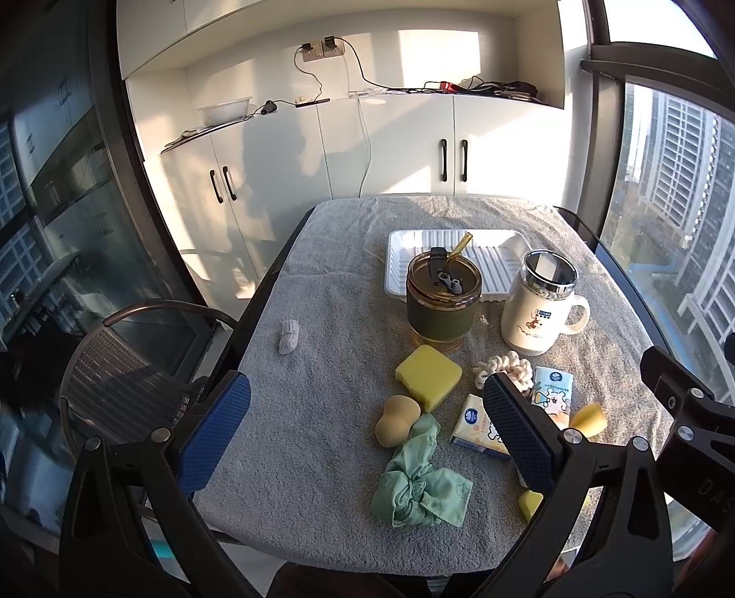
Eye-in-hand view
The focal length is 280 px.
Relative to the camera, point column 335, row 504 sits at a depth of 0.23 m.
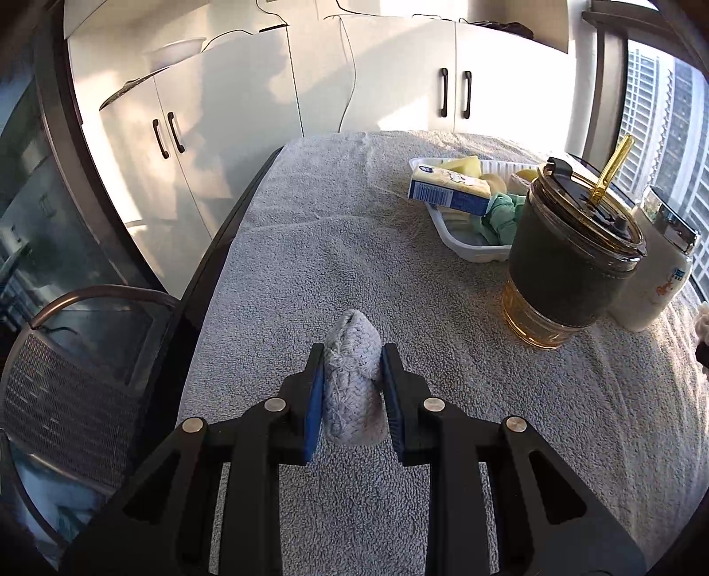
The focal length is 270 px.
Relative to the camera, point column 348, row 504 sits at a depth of 0.11 m.
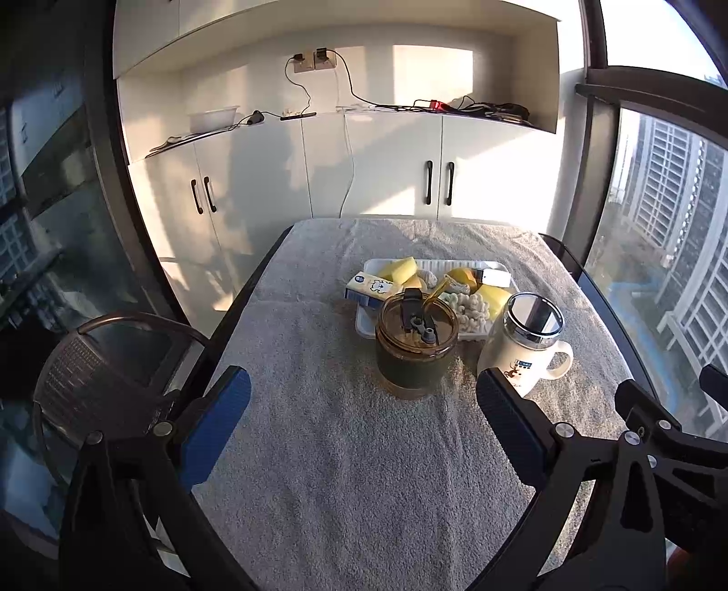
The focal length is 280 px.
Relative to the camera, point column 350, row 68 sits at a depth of 0.85 m.
